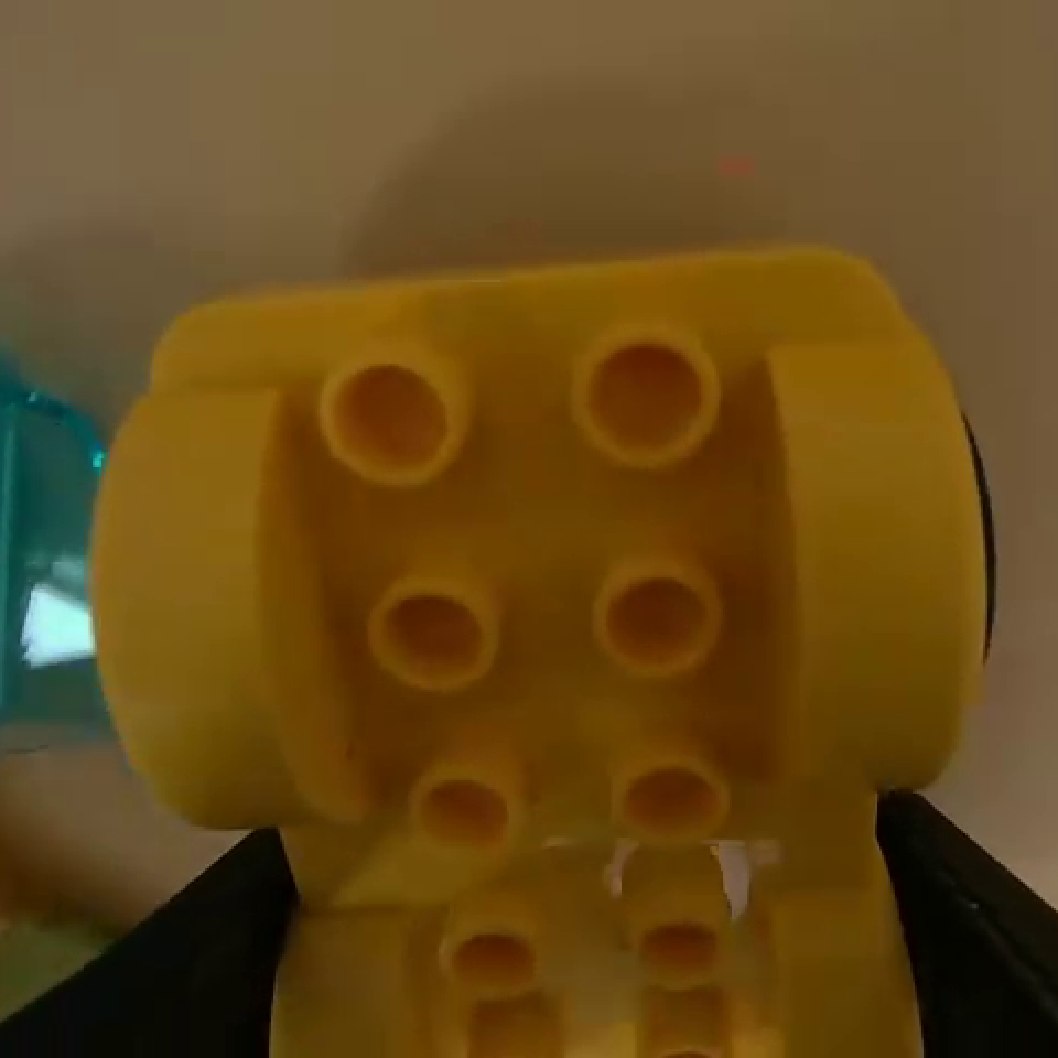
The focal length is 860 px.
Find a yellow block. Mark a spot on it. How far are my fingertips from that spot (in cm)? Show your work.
Where the fingertips would meet: pixel (600, 849), depth ≈ 9.5 cm
Yellow block: pixel (545, 497), depth ≈ 5.8 cm
Ahead = object depth − fingertip depth = 5.8 − 9.5 = -3.7 cm
Right of the fingertips ≈ -0.4 cm
Down from the fingertips ≈ -3.7 cm
Straight-line distance = √(ahead² + right² + down²) = √((-3.7)² + (-0.4)² + (-3.7)²) = 5.2 cm
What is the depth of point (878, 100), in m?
0.068
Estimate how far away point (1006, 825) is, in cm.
9.8
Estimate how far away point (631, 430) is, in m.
0.055
